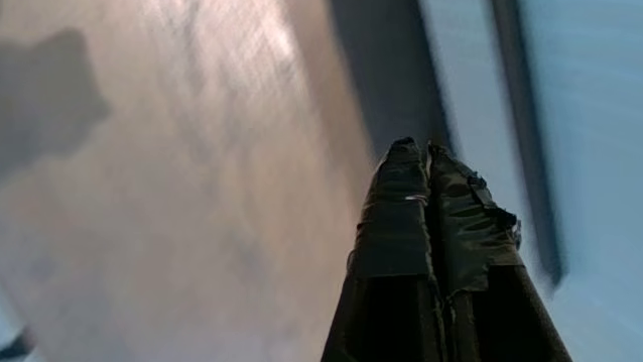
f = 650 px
please estimate depth for the spot at (295, 216)
Answer in centimeters.
69.4

depth from camera for the spot at (294, 75)
Answer in centimeters.
65.1

Which is more close to camera, the spot at (287, 239) or the spot at (539, 196)?
spot at (539, 196)

need distance the spot at (157, 215) to the spot at (539, 196)
Answer in centimeters.
37.4

What's the range from the camera to the spot at (157, 215) in centimeters?
65.0

Distance of the spot at (294, 75) relative to the spot at (287, 239) in centimeters?
17.4

What's the straight distance from the spot at (236, 295) over to the spot at (203, 256) in centimeters?
5.9

Guess how far the spot at (203, 256) is from the lens. Answer in centimeters.
67.5

